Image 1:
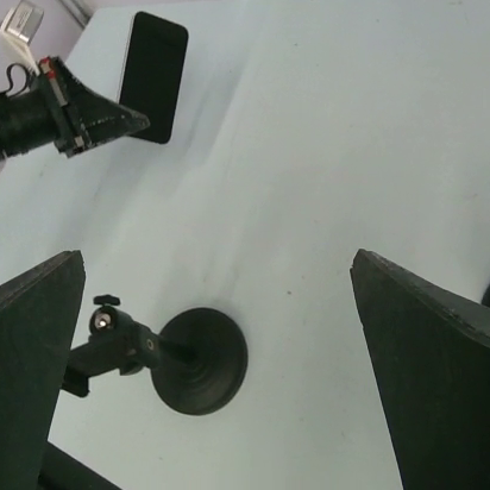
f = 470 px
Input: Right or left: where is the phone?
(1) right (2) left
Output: 2
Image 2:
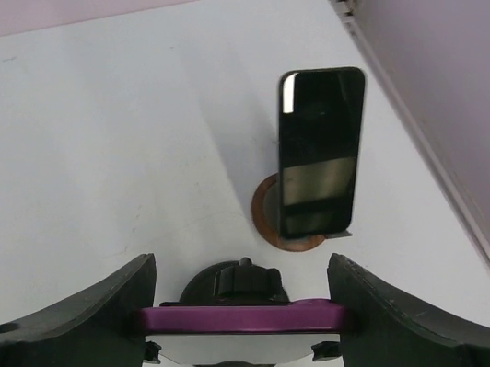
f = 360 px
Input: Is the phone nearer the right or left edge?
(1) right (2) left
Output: 1
